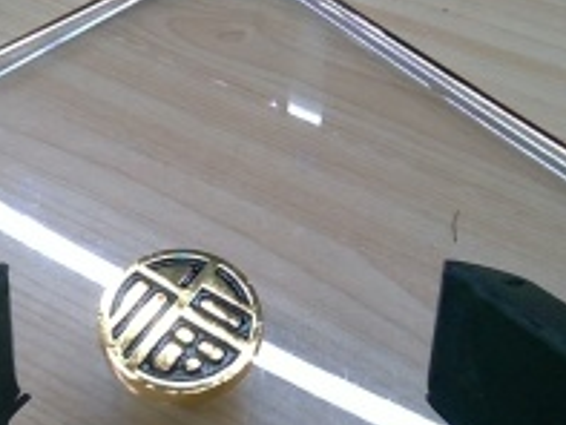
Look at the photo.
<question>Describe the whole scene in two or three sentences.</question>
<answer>A round gold and black object with a raised pattern sits on a clear, shiny surface with clear edges, over light wood grain. Dark gripper fingers show at the left and right edges of the photo. Bright reflections of light run across the clear surface.</answer>
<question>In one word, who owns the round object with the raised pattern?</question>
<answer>Unknown</answer>
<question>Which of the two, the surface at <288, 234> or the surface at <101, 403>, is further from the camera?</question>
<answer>Between the surface at <288, 234> and the surface at <101, 403>, the object deeper in the scene is the surface at <288, 234>.</answer>
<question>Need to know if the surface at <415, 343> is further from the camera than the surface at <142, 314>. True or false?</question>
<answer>true</answer>
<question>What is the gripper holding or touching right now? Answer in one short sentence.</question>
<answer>The gripper doesn't appear to be holding anything.</answer>
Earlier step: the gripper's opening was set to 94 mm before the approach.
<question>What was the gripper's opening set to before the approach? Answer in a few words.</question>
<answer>94 mm</answer>
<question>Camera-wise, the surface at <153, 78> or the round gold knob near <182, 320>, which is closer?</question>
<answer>Of the round gold knob near <182, 320> and the surface at <153, 78>, the one nearer the lens is the round gold knob near <182, 320>.</answer>
